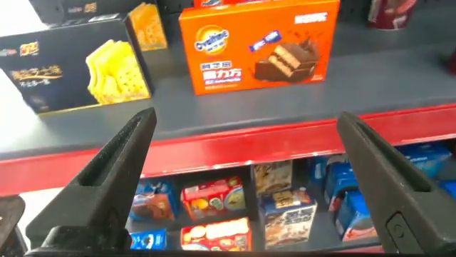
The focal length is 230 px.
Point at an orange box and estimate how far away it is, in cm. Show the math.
Pixel: (257, 43)
Edges: (186, 52), (333, 36)
Size in the image = √((333 − 186)² + (52 − 36)²) = 148 px
Real size ≈ 16.6 cm
Depth = focal length × real size ÷ size in the image = 230 × 16.6 ÷ 148 = 25.8 cm
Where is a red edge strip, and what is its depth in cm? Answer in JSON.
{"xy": [233, 148], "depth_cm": 25.5}
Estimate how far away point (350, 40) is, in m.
0.402
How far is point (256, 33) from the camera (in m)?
0.254
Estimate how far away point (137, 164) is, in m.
0.100
